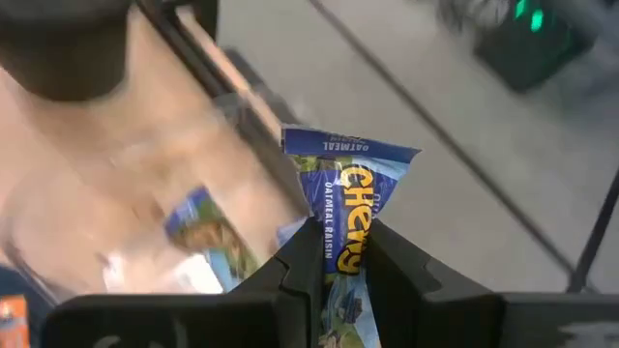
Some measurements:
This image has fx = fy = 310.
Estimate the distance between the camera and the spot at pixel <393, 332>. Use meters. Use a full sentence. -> The picture puts the spot at pixel <393, 332> at a depth of 0.07 m.
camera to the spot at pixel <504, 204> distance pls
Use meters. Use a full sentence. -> Judging by eye, the spot at pixel <504, 204> is 1.67 m from the camera.
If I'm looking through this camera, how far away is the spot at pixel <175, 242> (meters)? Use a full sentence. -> The spot at pixel <175, 242> lies at roughly 0.24 m from the camera.
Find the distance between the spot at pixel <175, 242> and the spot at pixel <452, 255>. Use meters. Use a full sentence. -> Measured point to point, the spot at pixel <175, 242> and the spot at pixel <452, 255> are 1.42 m apart.
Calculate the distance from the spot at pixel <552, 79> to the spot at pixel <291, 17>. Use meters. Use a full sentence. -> The vector from the spot at pixel <552, 79> to the spot at pixel <291, 17> has a length of 2.11 m.
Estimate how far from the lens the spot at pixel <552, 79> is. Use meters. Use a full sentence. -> The picture puts the spot at pixel <552, 79> at a depth of 2.46 m.
